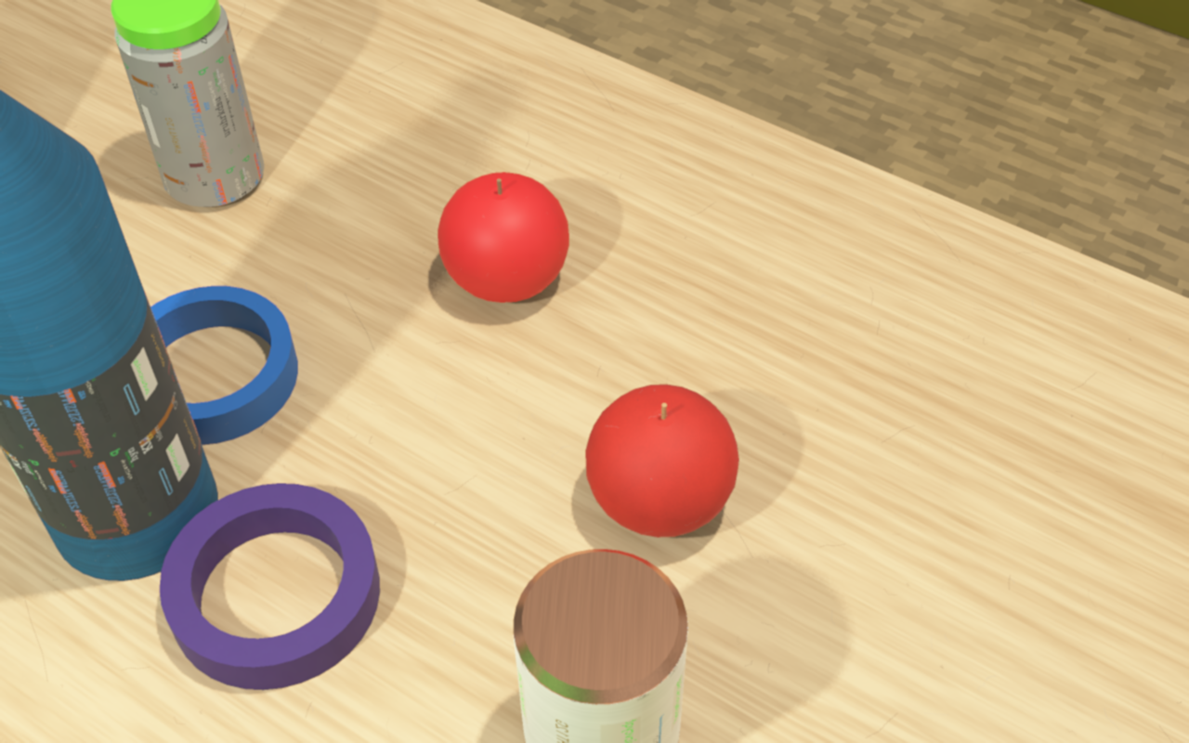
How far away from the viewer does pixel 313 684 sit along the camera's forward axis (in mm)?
714

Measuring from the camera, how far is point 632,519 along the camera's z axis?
0.730 metres

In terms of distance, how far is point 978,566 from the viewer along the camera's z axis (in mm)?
753

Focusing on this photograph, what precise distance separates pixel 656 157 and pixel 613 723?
45.0 centimetres

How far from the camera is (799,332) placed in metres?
0.855

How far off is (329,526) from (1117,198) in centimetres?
161.4

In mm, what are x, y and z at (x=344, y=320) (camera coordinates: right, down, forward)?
(-149, -30, 864)

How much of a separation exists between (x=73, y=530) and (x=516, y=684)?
232 millimetres

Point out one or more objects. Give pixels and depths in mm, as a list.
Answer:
- can [600, 651]: 601 mm

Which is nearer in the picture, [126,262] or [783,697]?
[126,262]

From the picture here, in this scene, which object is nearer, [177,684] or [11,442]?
[11,442]

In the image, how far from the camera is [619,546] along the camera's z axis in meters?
0.763

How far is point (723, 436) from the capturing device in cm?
73.0

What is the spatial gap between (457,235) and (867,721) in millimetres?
347

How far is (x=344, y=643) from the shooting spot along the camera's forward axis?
71.4 centimetres

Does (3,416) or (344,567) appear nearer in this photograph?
(3,416)

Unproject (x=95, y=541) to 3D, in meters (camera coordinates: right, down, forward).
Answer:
(-0.249, 0.085, 0.723)

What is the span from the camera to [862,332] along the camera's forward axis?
85.4cm
